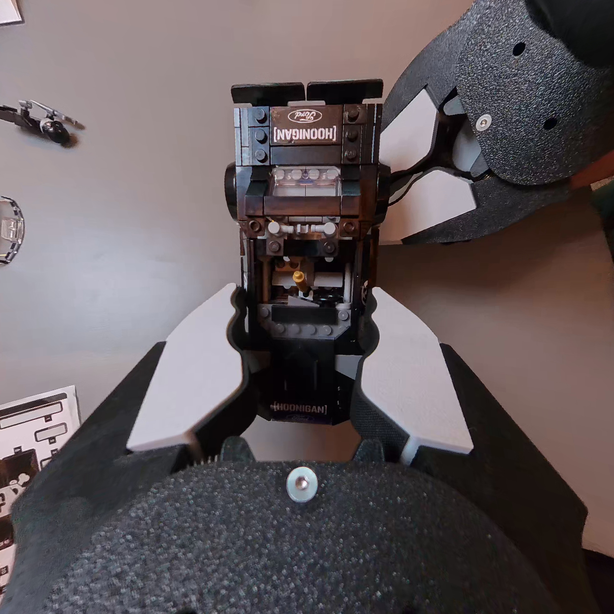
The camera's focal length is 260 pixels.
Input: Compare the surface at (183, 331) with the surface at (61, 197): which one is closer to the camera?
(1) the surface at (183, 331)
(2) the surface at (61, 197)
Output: (1)
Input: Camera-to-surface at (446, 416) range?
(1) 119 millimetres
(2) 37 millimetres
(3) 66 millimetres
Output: (3)
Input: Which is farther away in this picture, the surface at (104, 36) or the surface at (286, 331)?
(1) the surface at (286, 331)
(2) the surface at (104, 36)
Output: (2)
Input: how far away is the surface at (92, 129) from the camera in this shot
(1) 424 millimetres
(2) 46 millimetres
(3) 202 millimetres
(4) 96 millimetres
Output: (3)
